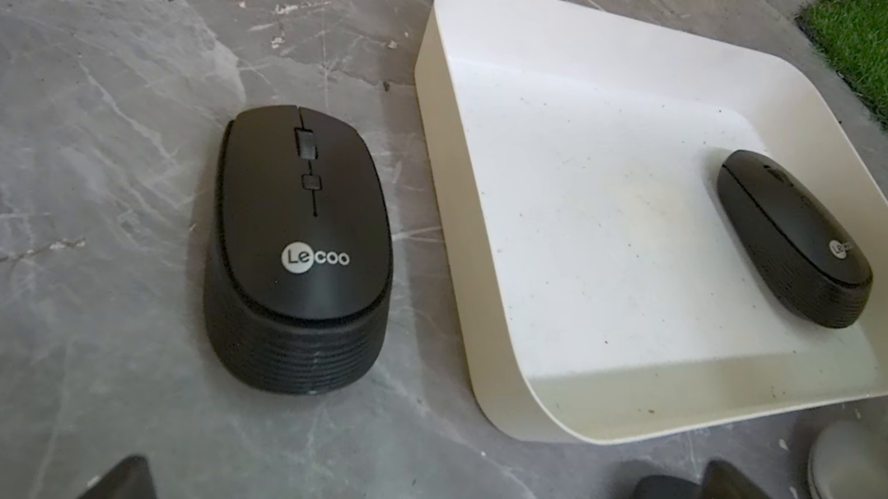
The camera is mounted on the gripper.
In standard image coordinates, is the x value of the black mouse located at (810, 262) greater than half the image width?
Yes
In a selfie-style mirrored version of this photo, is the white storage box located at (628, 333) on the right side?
No
